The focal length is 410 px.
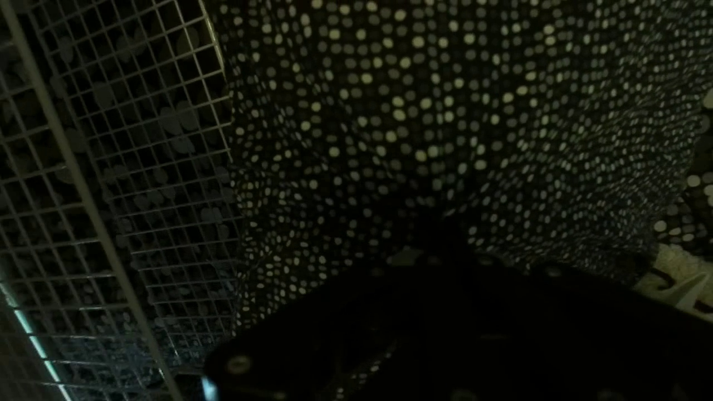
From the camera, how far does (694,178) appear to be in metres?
0.334

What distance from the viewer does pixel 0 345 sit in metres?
0.597

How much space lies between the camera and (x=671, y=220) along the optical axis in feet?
1.139

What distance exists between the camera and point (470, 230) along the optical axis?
0.160 meters

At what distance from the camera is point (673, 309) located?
4.08 inches

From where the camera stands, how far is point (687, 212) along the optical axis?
13.50 inches

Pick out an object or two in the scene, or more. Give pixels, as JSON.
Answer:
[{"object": "white wire rack", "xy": [140, 167]}, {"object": "pillow", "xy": [423, 100]}]

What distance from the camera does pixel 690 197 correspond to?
0.340 m

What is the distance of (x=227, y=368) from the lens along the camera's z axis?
0.275 feet
